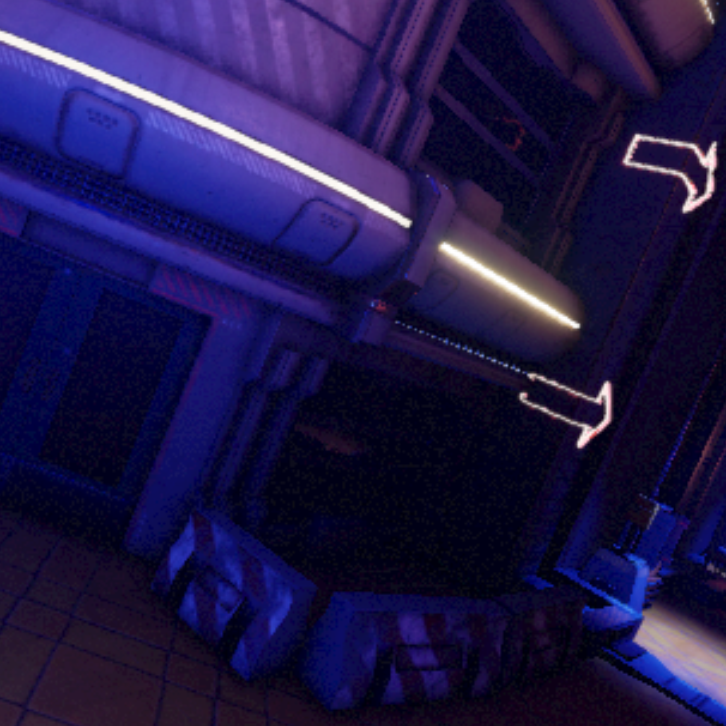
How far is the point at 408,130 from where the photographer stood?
8.00 metres

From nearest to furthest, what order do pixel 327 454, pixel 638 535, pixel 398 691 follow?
pixel 398 691 → pixel 327 454 → pixel 638 535

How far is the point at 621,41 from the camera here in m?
10.1

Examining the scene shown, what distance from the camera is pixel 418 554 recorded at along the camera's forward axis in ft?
39.6

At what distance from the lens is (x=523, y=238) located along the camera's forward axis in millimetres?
11428

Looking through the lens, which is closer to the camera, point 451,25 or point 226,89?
point 226,89

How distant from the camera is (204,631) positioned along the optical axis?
6.93 m

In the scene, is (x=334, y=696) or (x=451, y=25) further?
(x=451, y=25)

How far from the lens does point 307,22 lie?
7.13 metres

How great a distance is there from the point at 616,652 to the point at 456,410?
404 centimetres

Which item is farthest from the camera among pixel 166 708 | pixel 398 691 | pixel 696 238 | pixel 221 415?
pixel 696 238

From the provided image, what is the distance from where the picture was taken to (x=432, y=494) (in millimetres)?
12048

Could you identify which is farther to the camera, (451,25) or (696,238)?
(696,238)

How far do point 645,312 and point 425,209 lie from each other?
6809 mm

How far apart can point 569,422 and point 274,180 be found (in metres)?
6.80

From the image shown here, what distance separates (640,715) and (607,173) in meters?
7.39

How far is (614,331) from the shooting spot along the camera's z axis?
11527 mm

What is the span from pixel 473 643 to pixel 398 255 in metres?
4.07

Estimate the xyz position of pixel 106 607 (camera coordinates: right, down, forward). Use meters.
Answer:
(-2.30, 2.16, 6.70)

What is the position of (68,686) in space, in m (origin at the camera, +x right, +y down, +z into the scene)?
(-2.14, 2.32, 5.44)

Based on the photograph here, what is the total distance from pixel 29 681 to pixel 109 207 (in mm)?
3750

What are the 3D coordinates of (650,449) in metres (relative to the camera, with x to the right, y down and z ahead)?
(5.94, 1.77, 16.87)

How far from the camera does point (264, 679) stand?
6.76 meters
